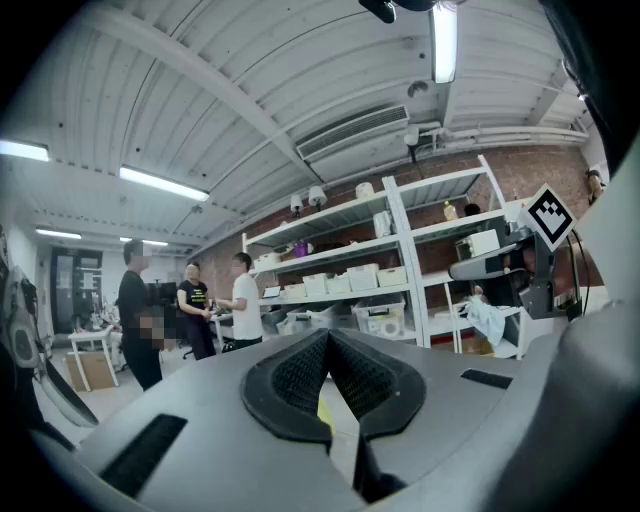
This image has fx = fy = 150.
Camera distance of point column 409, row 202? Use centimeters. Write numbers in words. one hundred fifty-six centimetres
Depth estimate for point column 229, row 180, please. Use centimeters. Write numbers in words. two hundred four centimetres
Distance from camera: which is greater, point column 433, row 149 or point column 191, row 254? point column 191, row 254
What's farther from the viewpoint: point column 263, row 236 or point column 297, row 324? point column 263, row 236
